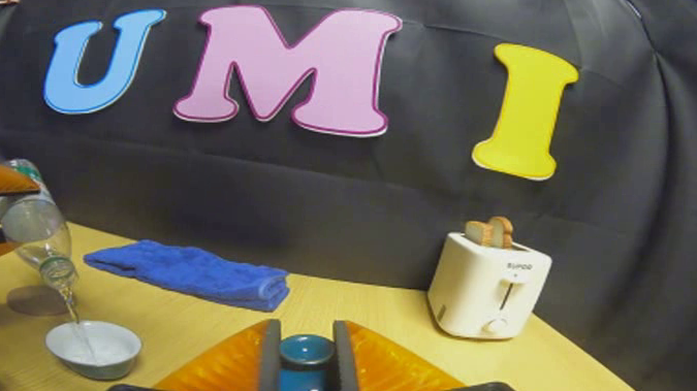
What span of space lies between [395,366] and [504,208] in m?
0.532

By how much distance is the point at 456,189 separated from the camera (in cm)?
53.4

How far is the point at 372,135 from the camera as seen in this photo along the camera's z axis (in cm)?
51.0

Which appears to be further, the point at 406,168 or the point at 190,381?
the point at 406,168

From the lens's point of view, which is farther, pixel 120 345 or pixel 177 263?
pixel 177 263

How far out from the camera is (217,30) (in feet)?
1.506

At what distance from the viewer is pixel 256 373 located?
0.277ft

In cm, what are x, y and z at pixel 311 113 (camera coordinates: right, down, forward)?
(-5.8, -15.4, 50.0)

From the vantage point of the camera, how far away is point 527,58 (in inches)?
18.56

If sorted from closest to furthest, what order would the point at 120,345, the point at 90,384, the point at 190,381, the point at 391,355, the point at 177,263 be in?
the point at 190,381 < the point at 391,355 < the point at 90,384 < the point at 120,345 < the point at 177,263

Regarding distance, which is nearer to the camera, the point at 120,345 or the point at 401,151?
the point at 120,345

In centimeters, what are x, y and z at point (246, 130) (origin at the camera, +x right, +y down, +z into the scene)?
(-17.0, -12.9, 50.5)

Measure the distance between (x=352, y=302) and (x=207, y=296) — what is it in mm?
228

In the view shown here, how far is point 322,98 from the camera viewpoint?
0.495 m

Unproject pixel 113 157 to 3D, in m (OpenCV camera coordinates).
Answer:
(-0.483, -0.106, 0.507)

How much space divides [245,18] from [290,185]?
1.228ft

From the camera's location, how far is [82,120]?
485 millimetres

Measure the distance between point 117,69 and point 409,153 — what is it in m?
0.621

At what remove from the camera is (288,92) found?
490 mm

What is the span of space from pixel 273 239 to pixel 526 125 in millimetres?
544

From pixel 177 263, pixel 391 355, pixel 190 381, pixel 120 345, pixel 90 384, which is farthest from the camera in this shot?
pixel 177 263

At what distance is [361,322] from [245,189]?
31.9 cm

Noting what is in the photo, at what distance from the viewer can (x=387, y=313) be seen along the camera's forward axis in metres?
0.455
